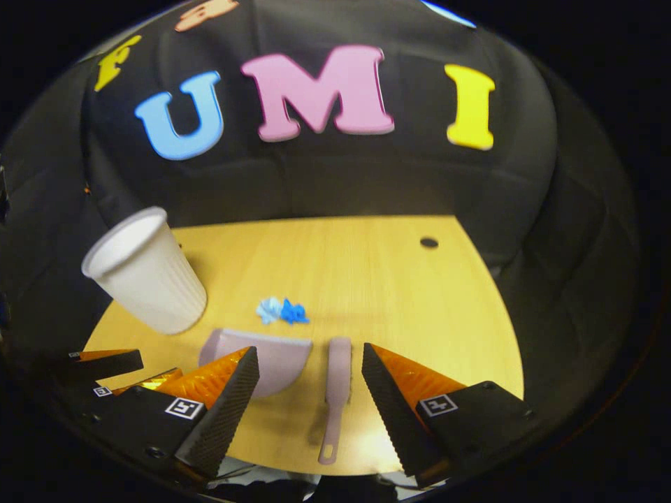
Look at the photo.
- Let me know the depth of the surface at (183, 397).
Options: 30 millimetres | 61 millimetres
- 61 millimetres
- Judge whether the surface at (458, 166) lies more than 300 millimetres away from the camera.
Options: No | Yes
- Yes
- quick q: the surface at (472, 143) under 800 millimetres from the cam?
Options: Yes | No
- Yes
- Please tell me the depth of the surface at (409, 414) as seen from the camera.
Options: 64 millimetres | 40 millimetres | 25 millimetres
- 64 millimetres
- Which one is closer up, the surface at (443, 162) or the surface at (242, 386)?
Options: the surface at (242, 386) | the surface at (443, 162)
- the surface at (242, 386)
